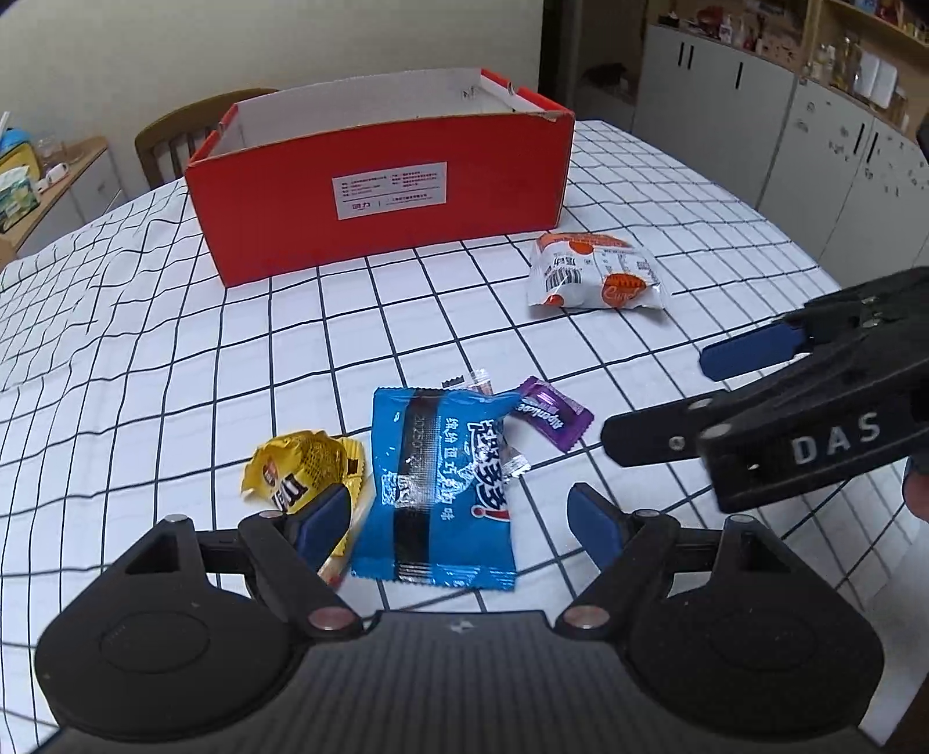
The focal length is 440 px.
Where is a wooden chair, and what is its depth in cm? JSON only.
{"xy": [175, 140], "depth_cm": 82.7}
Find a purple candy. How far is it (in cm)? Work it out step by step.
Position in the image: (555, 412)
Opposite edges: (520, 394), (582, 436)
Apparent size = √((582 - 520)² + (436 - 394)²) = 75 px
True size ≈ 4.0 cm
Distance from the camera = focal length · true size / apparent size = 440 · 4.0 / 75 = 23.5 cm
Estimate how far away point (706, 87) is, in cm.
154.7
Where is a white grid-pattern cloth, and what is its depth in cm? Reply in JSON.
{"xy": [146, 325], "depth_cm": 27.8}
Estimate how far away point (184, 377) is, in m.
0.242
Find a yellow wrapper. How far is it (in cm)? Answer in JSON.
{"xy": [302, 464], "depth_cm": 16.1}
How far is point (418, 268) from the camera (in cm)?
31.0
